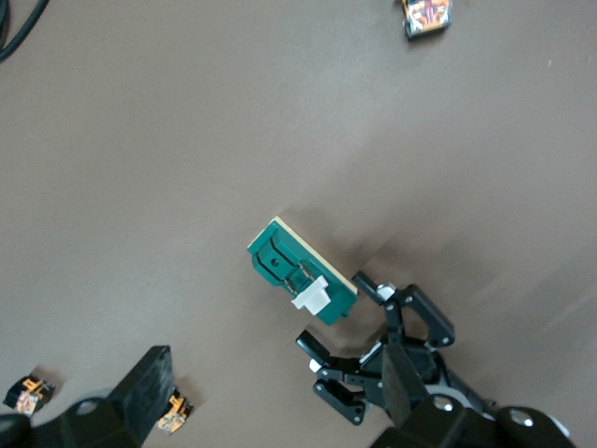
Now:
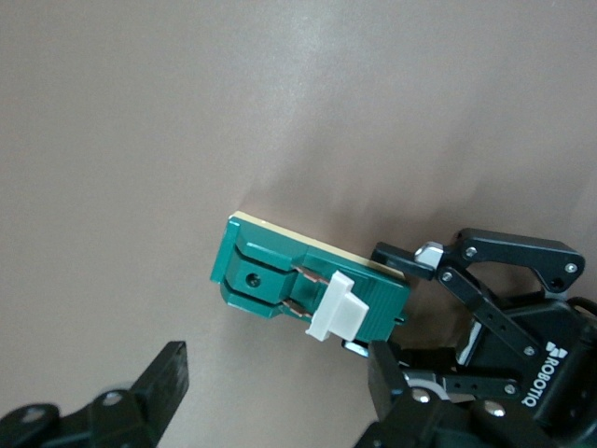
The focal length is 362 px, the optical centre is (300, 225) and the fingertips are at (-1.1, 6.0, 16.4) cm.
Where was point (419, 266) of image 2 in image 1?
[376, 295]
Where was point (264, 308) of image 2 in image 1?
[274, 279]
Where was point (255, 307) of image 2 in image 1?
[268, 277]
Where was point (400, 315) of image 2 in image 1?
[345, 312]
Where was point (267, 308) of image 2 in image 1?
[275, 280]
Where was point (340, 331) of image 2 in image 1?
[310, 308]
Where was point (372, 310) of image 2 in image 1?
[331, 303]
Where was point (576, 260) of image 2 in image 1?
[450, 338]
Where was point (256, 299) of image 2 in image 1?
[272, 273]
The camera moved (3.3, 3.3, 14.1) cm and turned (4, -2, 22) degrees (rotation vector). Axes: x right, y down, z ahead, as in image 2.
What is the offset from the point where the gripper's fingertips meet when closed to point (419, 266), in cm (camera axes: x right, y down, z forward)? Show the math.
In image 1: (376, 295)
Lens distortion: small
With the camera's turn undone = (376, 295) rotated by (-4, 2, -22) degrees = (416, 285)
Shift in y = 285 − 266 = 19 px
Pixels from centre = 285 − 225 = 60 px
Depth = (focal length × move down − pixels from centre × move ahead) / shift = (362 × 3.3 − 60 × 14.1) / 19 = (1194.6 − 846) / 19 = 348.6 / 19 = 18.3 cm
Right of the camera = (x − centre x) × depth / focal length = (419 − 300) × 18.3 / 362 = 6.0 cm
Down from the camera = (y − centre y) × depth / focal length = (266 − 225) × 18.3 / 362 = 2.1 cm
From the fingertips = (right, down, depth) − fingertips = (6.0, 2.1, 18.3) − (-1.1, 6.0, 16.4) = (7.1, -3.9, 1.9) cm
Between the fingers? no
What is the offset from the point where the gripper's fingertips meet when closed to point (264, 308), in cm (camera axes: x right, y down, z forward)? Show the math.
In image 1: (274, 279)
Lens distortion: small
With the camera's turn undone = (274, 279) rotated by (-4, 2, -22) degrees = (313, 308)
Shift in x = 313 − 264 = 49 px
Pixels from centre = 313 − 300 = 13 px
Depth = (focal length × move right − pixels from centre × move ahead) / shift = (362 × 3.3 − 13 × 14.1) / 49 = (1194.6 − 183.3) / 49 = 1011.3 / 49 = 20.6 cm
Right of the camera = (x − centre x) × depth / focal length = (264 − 300) × 20.6 / 362 = -2.0 cm
Down from the camera = (y − centre y) × depth / focal length = (308 − 225) × 20.6 / 362 = 4.7 cm
From the fingertips = (right, down, depth) − fingertips = (-2.0, 4.7, 20.6) − (-1.1, 6.0, 16.4) = (-0.9, -1.3, 4.2) cm
Between the fingers? no
